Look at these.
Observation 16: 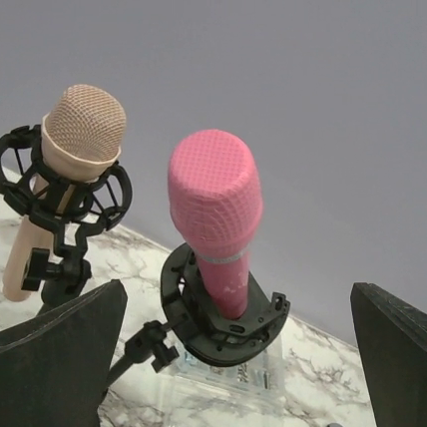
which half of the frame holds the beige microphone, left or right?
Left.

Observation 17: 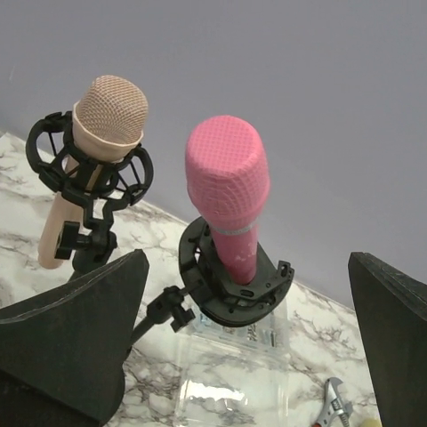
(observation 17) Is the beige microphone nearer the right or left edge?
Left.

